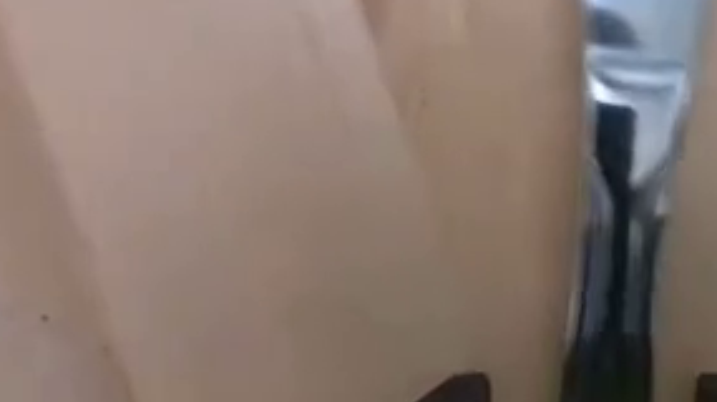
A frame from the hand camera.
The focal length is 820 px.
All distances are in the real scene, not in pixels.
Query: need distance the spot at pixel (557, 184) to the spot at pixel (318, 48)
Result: Estimated: 33 mm.
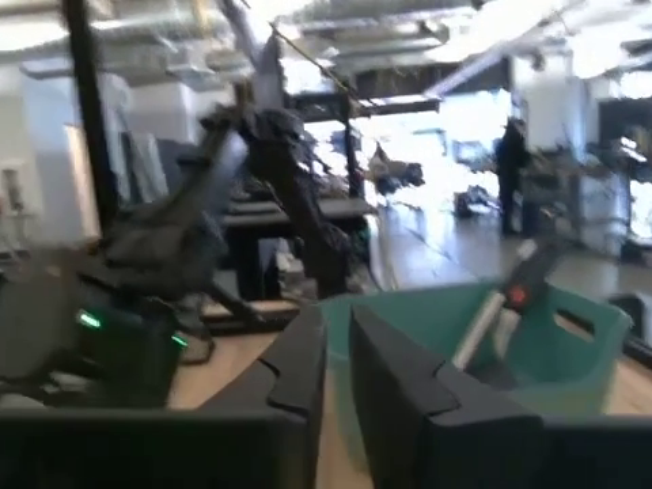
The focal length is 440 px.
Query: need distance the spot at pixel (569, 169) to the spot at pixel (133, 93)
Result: Estimated: 4553 mm.
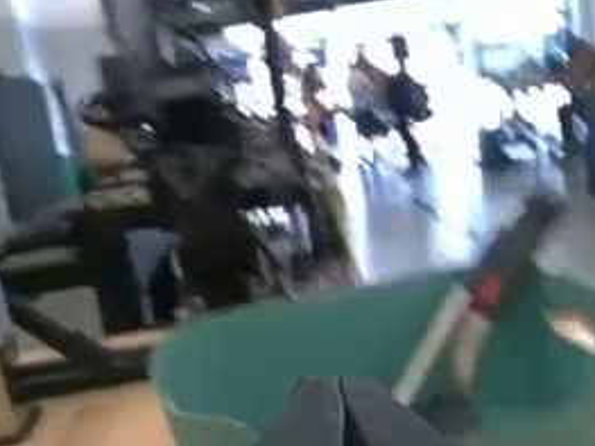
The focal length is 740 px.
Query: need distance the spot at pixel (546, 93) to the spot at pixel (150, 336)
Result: Estimated: 4634 mm.
